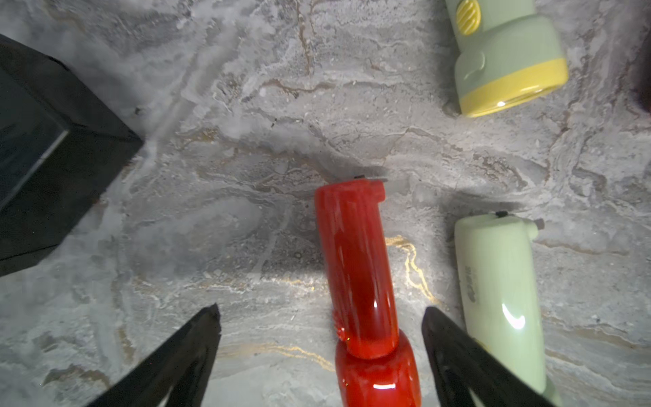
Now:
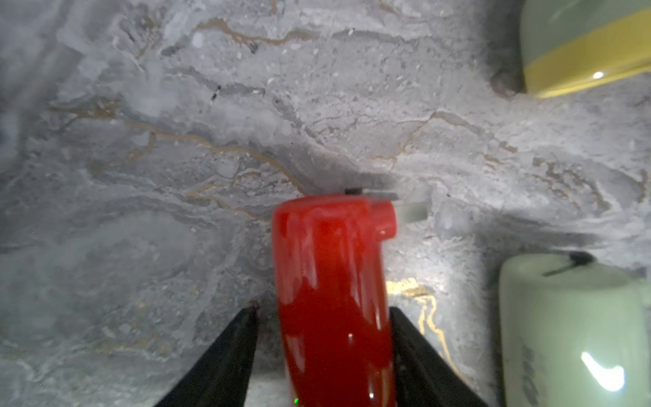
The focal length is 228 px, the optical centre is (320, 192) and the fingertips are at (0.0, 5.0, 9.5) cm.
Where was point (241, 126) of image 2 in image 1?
[289, 142]
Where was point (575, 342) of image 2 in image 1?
[490, 256]
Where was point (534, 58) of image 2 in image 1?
[462, 95]
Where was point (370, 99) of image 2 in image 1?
[367, 122]
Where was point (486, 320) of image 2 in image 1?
[450, 261]
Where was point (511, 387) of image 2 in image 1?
[464, 298]
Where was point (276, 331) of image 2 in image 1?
[313, 271]
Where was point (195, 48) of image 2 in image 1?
[261, 97]
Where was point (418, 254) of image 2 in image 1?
[403, 219]
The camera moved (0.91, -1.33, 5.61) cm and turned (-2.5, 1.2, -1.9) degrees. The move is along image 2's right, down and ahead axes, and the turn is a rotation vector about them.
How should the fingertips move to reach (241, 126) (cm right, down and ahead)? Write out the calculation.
In image 1: (289, 142)
Lens distortion: small
Corrected for the turn = (289, 142) rotated by (2.5, -1.2, 1.9) degrees = (286, 130)
Parallax in x = 286 - 241 = 45 px
Pixels from centre = 286 - 320 = -34 px
Depth = (focal length * move right - pixels from centre * move ahead) / parallax = (228 * 0.91 - (-34) * 5.61) / 45 = (207.48 - (-190.74)) / 45 = 398.22 / 45 = 8.8 cm
Right of the camera: about -3.1 cm
Down from the camera: about -2.4 cm
From the fingertips = (right, down, depth) - fingertips = (-3.1, -2.4, 8.8) - (0.0, 5.0, 9.5) = (-3.1, -7.4, -0.7) cm
Would closing now pinch that exact spot? no
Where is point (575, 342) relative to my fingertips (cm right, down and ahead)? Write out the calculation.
In image 1: (490, 256)
Lens distortion: small
Corrected for the turn = (490, 256) rotated by (2.5, -1.2, 1.9) degrees = (479, 250)
Parallax in x = 479 - 575 = -96 px
Pixels from centre = 479 - 320 = 159 px
Depth = (focal length * move right - pixels from centre * move ahead) / parallax = (228 * 0.91 - 159 * 5.61) / (-96) = (207.48 - 891.99) / (-96) = -684.51 / (-96) = 7.1 cm
Right of the camera: about 8.0 cm
Down from the camera: about 4.4 cm
From the fingertips = (right, down, depth) - fingertips = (8.0, 4.4, 7.1) - (0.0, 5.0, 9.5) = (8.0, -0.6, -2.4) cm
Would closing now pinch that exact spot? no
